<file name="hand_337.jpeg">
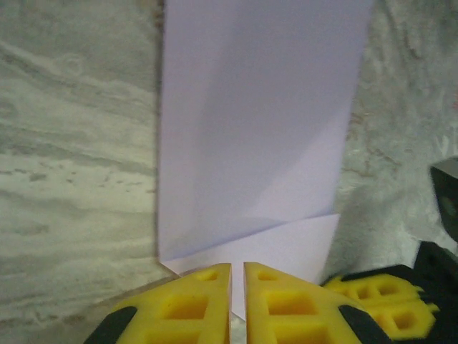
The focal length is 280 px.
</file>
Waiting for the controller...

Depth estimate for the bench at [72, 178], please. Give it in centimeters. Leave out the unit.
6.7

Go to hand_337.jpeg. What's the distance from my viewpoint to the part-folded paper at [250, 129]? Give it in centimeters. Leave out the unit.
10.2

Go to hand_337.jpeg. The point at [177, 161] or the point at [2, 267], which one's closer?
point at [2, 267]

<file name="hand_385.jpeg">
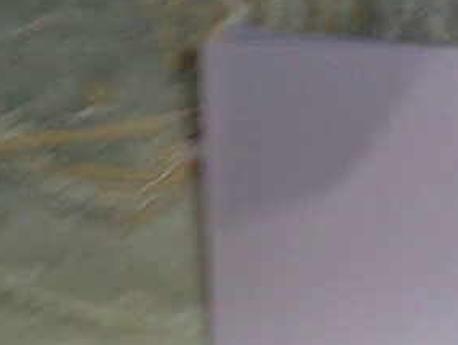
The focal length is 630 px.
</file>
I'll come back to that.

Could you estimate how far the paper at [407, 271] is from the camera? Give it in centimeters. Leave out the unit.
13.9

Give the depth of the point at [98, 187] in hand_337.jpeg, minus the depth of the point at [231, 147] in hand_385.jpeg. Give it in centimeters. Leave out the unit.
-4.3

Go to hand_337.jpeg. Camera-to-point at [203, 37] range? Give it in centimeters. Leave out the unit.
8.2

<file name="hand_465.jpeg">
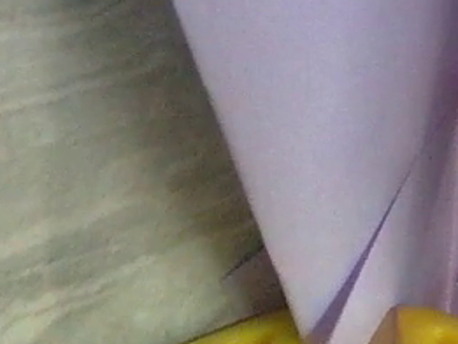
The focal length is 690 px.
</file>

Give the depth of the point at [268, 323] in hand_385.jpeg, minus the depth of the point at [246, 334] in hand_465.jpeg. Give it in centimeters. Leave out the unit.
3.5

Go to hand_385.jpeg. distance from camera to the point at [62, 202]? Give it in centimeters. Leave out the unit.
9.9

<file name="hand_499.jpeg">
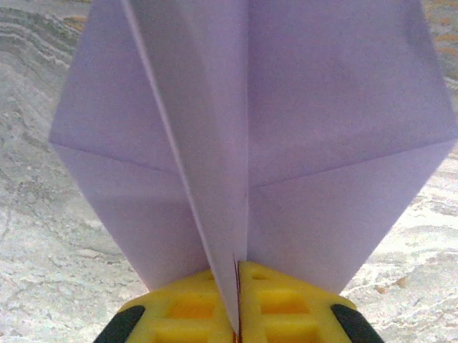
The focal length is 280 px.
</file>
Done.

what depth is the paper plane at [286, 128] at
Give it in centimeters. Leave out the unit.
8.3

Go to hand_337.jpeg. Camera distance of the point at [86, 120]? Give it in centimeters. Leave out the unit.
6.6

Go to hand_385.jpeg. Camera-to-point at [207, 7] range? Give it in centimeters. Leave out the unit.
11.0

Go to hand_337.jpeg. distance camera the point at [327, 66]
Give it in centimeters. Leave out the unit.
12.5

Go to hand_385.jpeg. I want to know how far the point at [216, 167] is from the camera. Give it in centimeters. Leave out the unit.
11.3

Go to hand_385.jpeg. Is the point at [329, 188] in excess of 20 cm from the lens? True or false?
false

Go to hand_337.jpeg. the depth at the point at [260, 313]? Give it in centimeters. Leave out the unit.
6.1

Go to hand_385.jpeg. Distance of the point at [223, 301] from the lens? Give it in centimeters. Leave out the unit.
11.5

